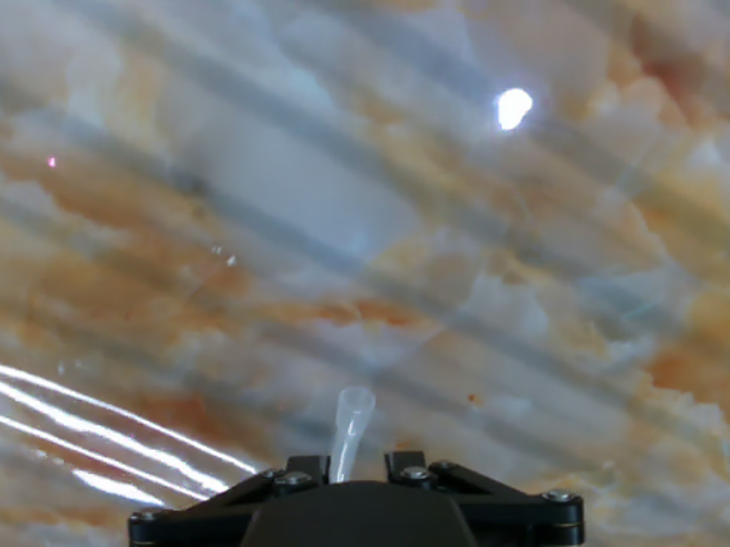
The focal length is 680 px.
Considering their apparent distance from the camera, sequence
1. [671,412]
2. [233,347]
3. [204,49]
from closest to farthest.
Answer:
1. [204,49]
2. [233,347]
3. [671,412]

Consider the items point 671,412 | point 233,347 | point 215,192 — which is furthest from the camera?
point 671,412

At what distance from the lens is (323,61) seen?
0.227 m

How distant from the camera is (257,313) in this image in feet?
0.902

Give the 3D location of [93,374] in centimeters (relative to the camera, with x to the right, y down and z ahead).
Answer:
(-11.4, 4.2, 28.8)

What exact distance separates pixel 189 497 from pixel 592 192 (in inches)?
8.93

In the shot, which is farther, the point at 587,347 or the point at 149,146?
the point at 587,347

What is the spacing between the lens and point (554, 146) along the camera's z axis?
0.243 meters

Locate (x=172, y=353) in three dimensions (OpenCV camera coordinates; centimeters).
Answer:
(-8.0, 3.3, 28.3)

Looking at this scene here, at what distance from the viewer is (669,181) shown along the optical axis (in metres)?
0.251

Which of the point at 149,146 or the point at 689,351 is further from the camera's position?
the point at 689,351

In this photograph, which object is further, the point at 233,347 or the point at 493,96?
the point at 233,347

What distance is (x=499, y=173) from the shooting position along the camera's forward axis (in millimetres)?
248

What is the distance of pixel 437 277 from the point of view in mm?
268

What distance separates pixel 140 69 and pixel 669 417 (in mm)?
259

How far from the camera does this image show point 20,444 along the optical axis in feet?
1.005

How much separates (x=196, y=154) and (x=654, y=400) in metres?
0.218

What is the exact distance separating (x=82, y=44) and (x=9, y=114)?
0.121 feet

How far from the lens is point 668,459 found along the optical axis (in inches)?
12.56

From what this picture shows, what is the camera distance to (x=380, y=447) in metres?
0.312

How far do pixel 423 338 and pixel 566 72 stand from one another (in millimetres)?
115

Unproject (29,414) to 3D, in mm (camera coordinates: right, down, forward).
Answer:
(-145, 61, 297)

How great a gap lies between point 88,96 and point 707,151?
21.5 centimetres
